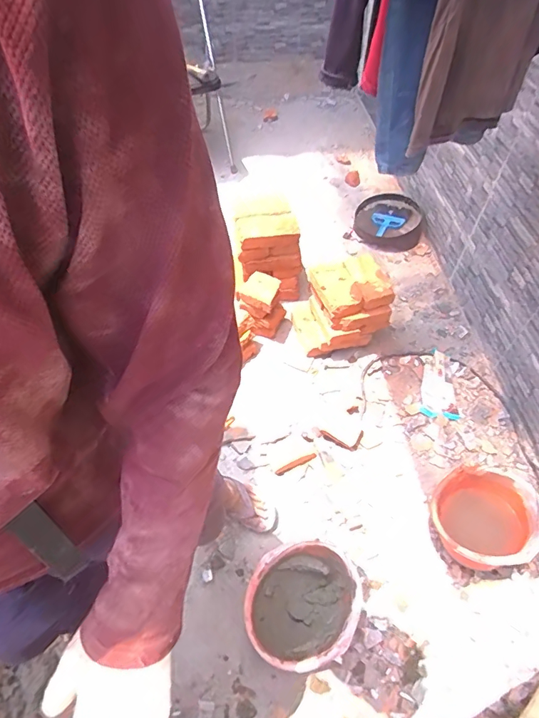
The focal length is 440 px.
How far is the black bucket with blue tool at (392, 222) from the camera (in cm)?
183.0
